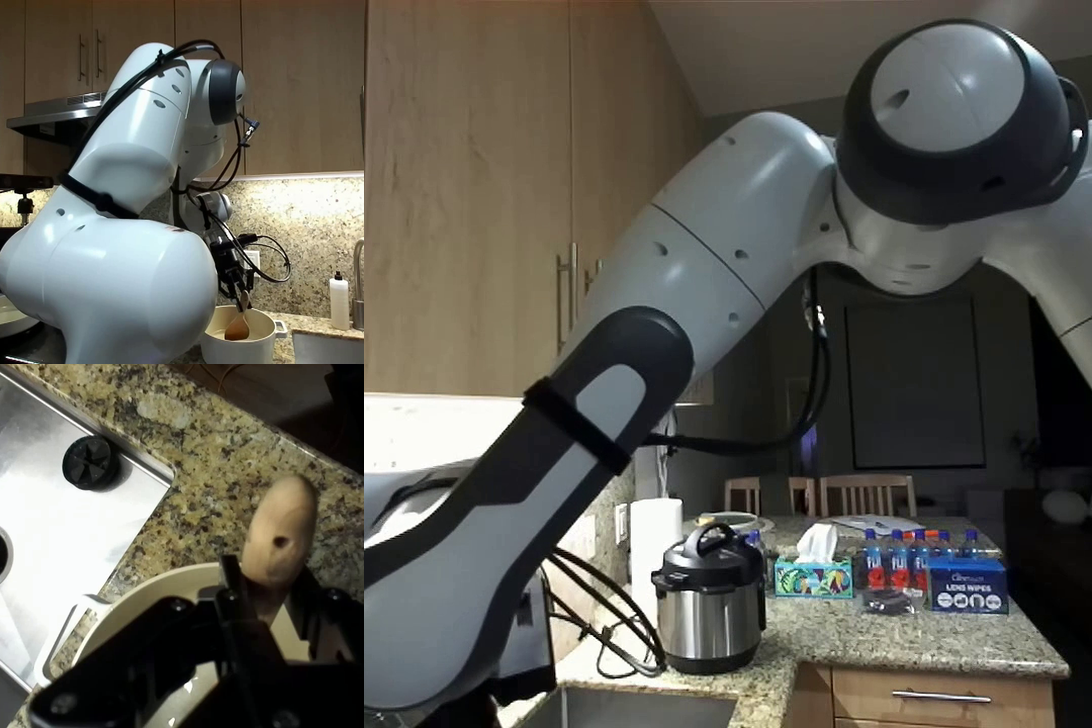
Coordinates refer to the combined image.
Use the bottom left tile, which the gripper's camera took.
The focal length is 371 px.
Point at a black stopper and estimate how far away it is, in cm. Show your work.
Location: (88, 462)
Edge pixels: (68, 447), (114, 478)
Span in pixels = sqrt((114 - 68)^2 + (478 - 447)^2) = 55 px
Physical span ≈ 8.7 cm
Distance = focal length * physical span / span in pixels = 371 * 8.7 / 55 = 58.7 cm
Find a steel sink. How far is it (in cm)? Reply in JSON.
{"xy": [22, 516], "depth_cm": 60.0}
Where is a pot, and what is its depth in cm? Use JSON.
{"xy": [153, 583], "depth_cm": 26.7}
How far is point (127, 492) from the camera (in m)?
0.57
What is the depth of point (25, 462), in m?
0.61
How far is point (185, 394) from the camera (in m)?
0.39
